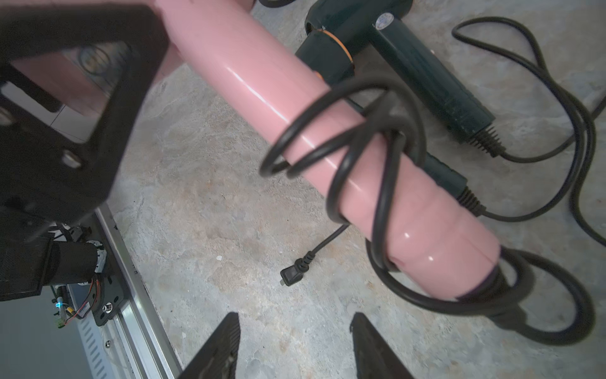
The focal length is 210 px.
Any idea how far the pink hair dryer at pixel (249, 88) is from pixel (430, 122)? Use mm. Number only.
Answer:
247
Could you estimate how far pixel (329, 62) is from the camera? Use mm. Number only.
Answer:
239
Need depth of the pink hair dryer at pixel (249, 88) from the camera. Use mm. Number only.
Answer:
88
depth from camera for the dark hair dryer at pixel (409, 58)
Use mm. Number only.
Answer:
236
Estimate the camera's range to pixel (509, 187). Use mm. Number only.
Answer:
213
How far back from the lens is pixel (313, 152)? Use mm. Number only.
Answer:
80
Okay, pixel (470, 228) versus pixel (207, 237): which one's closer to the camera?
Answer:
pixel (470, 228)
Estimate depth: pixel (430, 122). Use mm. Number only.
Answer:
252
